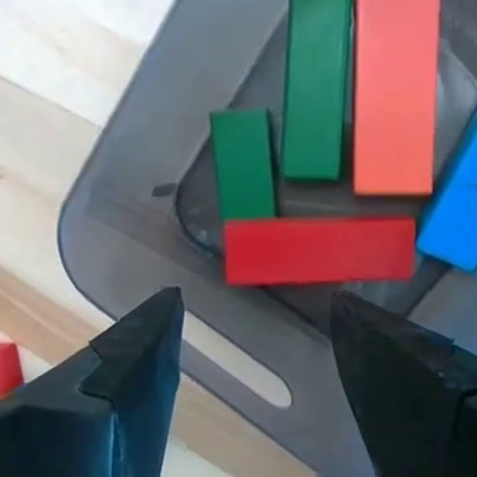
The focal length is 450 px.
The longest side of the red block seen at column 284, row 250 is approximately 74 mm.
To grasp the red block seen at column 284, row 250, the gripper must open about 25 mm.
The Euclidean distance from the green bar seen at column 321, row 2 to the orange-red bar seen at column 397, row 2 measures 27 mm.
